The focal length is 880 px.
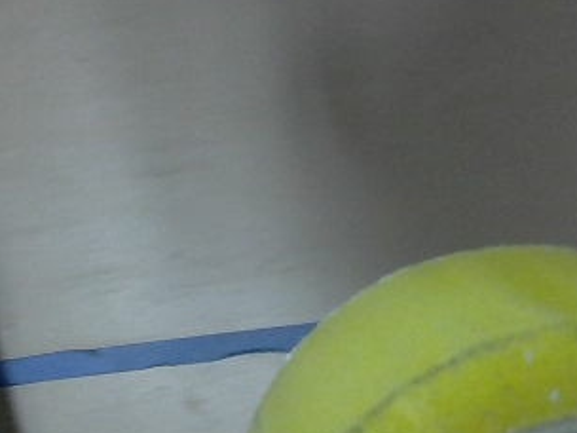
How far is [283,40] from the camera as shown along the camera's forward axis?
0.269m

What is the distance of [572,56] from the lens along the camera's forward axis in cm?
26.9

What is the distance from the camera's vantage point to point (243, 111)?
0.903 ft

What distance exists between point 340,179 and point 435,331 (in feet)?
0.503

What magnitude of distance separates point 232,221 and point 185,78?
48 millimetres

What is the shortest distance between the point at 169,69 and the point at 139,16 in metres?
0.018

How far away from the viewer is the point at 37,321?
297 mm

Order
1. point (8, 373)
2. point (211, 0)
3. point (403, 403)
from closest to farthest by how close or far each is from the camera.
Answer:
point (403, 403), point (211, 0), point (8, 373)

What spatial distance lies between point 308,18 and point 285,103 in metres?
0.026

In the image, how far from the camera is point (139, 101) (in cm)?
27.5

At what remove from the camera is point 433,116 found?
27.4cm

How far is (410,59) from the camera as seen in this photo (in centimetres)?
27.0

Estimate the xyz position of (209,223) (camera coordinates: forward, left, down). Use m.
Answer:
(0.285, 0.026, 0.002)

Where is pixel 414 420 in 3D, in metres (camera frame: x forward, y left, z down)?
(0.120, -0.017, 0.028)

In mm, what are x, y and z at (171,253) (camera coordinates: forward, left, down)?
(289, 39, 12)

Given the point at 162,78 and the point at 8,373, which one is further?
the point at 8,373

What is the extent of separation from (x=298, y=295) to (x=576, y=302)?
0.553ft

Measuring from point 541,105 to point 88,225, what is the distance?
5.75 inches

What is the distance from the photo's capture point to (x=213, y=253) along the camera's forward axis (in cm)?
28.8

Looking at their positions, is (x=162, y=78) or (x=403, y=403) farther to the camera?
(x=162, y=78)

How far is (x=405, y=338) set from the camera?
0.133 metres

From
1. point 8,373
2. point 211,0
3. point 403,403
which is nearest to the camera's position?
point 403,403
